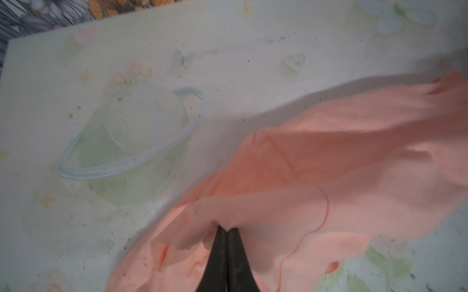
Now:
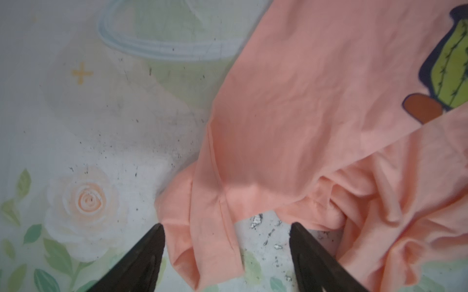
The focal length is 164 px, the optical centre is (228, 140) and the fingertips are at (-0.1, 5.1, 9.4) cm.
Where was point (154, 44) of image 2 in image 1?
[92, 169]
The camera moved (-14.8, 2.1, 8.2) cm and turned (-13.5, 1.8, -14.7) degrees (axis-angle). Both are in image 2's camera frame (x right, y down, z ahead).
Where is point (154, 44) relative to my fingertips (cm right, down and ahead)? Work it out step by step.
Same point in image 1: (92, 169)
Lens distortion: small
With the camera's turn undone = (92, 169) rotated by (13.5, -1.8, 14.7) degrees = (83, 93)
Shift in x = 83 - 154 = -71 px
Pixels from centre = 83 - 228 = -145 px
Depth = (focal length · move right - pixels from centre · move ahead) / shift = (164 · (-14.8) - (-145) · 8.2) / (-71) = (-2427.2 - (-1189)) / (-71) = -1238.2 / (-71) = 17.4 cm
Right of the camera ≈ -7.9 cm
Down from the camera ≈ -9.5 cm
From the fingertips = (right, down, depth) - fingertips = (-7.9, -9.5, 17.4) - (-0.1, 5.1, 9.4) = (-7.8, -14.6, 8.0) cm
Between the fingers? no
